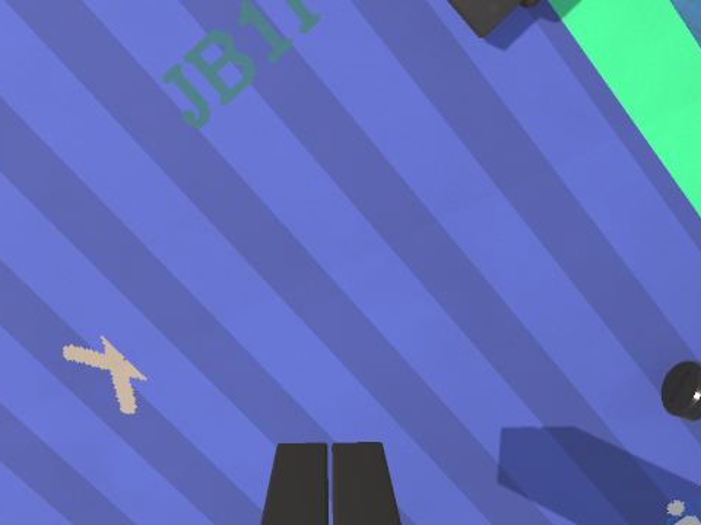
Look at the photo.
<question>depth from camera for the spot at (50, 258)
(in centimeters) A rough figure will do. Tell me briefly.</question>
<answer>That's 17cm.</answer>
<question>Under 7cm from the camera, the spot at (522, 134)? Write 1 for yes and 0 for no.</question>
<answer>0</answer>
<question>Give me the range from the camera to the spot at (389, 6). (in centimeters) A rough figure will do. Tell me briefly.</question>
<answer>About 16cm from the camera.</answer>
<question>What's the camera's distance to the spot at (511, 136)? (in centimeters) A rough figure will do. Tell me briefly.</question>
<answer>It's 17cm away.</answer>
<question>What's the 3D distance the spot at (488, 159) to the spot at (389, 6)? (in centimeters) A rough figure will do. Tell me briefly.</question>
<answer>Best guess: 4cm.</answer>
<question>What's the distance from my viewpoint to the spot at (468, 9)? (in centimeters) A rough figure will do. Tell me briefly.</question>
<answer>Its depth is about 15cm.</answer>
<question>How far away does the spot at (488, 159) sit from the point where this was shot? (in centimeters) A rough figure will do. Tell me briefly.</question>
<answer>Approximately 17cm.</answer>
